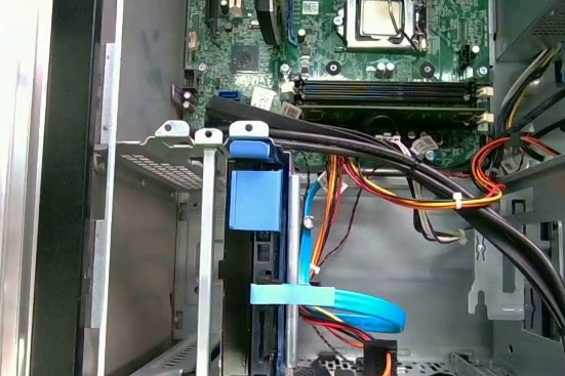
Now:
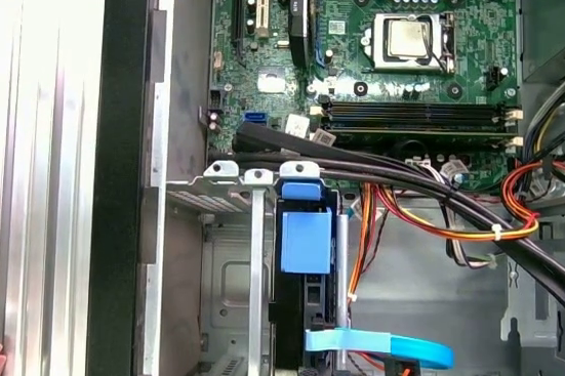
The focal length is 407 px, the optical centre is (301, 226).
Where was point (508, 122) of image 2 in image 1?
[479, 99]
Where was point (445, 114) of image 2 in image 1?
[417, 91]
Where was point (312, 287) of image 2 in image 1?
[262, 245]
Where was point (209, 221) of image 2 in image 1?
[184, 200]
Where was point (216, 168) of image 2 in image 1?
[168, 128]
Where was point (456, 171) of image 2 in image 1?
[427, 148]
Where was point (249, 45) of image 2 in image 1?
[224, 26]
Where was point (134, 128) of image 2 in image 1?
[83, 86]
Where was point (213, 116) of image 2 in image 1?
[187, 95]
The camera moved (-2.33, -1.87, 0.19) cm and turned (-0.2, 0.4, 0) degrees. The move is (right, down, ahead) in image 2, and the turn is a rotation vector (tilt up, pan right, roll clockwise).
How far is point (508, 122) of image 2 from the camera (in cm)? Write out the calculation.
Same point in image 1: (479, 99)
Lens distortion: small
Without the rotation = (479, 99) rotated by (0.2, -0.4, 0) degrees = (476, 98)
Shift in x = 476 - 508 = -32 px
Pixels from centre = 476 - 301 = 175 px
Depth = (focal length * move right - pixels from centre * move ahead) / shift = (407 * (-2.33) - 175 * 0.19) / (-32) = (-948.31 - 33.25) / (-32) = -981.56 / (-32) = 30.7 cm
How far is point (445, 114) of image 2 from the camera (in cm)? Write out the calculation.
Same point in image 1: (417, 91)
Lens distortion: small
Without the rotation = (417, 91) rotated by (0.2, -0.4, 0) degrees = (414, 90)
Shift in x = 414 - 445 = -31 px
Pixels from centre = 414 - 301 = 113 px
Depth = (focal length * move right - pixels from centre * move ahead) / shift = (407 * (-2.33) - 113 * 0.19) / (-31) = (-948.31 - 21.47) / (-31) = -969.78 / (-31) = 31.3 cm
